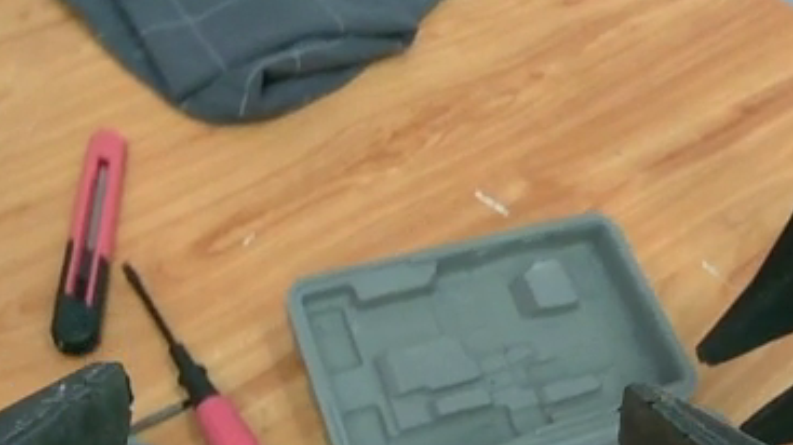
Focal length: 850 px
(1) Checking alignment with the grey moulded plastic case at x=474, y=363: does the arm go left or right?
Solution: Right.
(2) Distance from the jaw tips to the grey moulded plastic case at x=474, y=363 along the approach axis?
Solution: 18.2cm.
